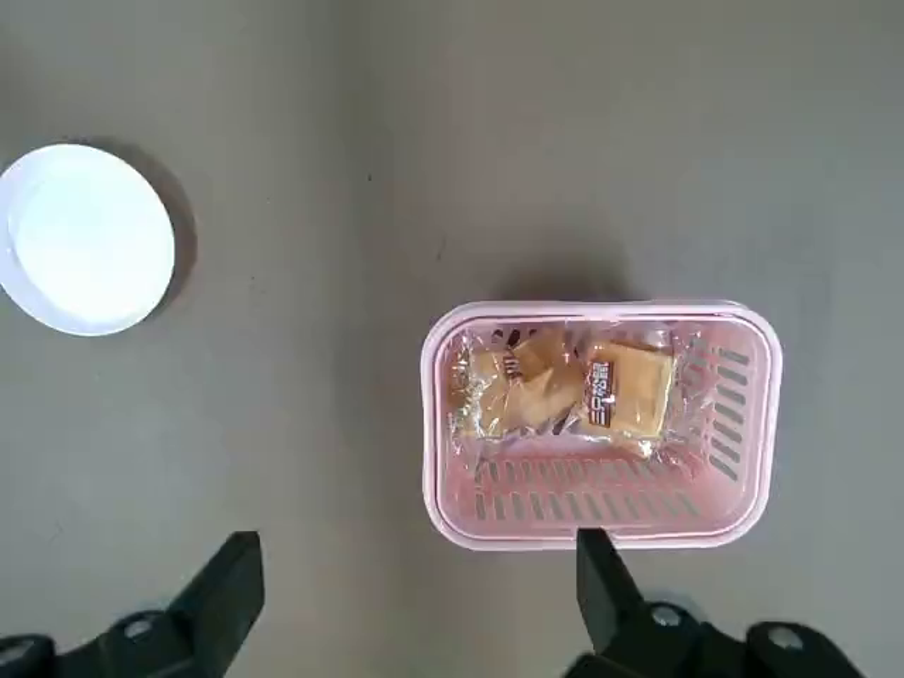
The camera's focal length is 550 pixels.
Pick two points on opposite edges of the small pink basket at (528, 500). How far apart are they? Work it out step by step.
Real size ≈ 27.6 cm
Opposite edges: (424, 427), (775, 424)
Size in pixels = √((775 − 424)² + (427 − 424)²) = 351 px
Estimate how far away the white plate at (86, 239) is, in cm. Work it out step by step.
Real size ≈ 18.4 cm
Opposite edges: (87, 147), (87, 335)
Size in pixels = 335 − 147 = 188 px
Distance = focal length × real size / size in pixels = 550 × 18.4 / 188 = 53.8 cm
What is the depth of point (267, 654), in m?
0.630
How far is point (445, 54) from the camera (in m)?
0.517
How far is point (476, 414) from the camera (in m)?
0.423
